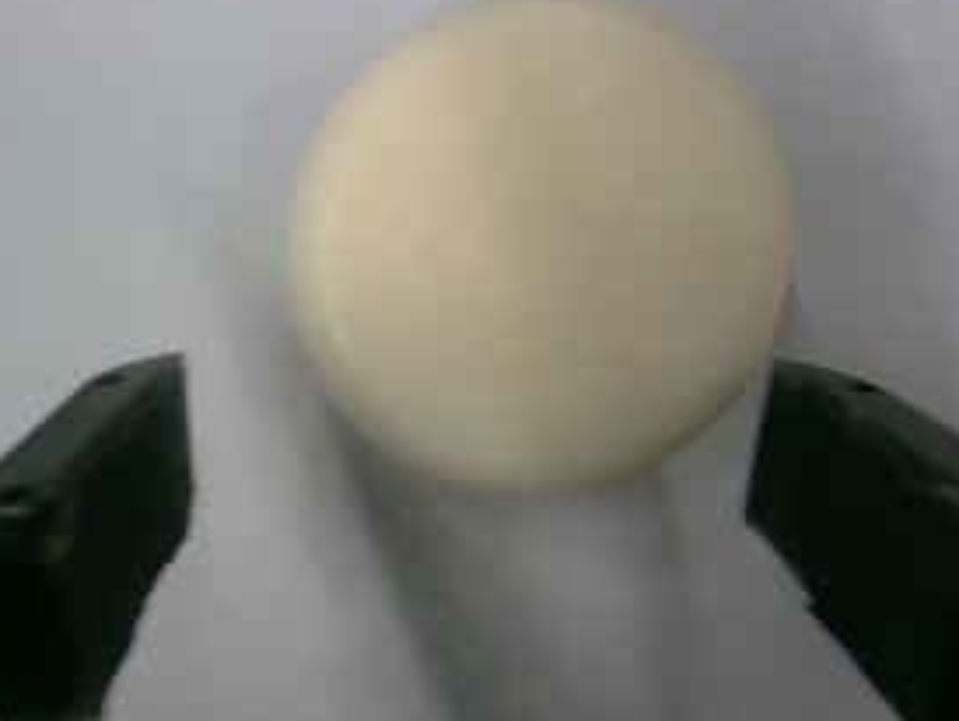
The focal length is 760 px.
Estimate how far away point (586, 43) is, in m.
0.09
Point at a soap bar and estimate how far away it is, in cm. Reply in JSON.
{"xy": [540, 218], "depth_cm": 9.3}
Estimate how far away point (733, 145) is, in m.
0.09
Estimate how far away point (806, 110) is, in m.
0.13
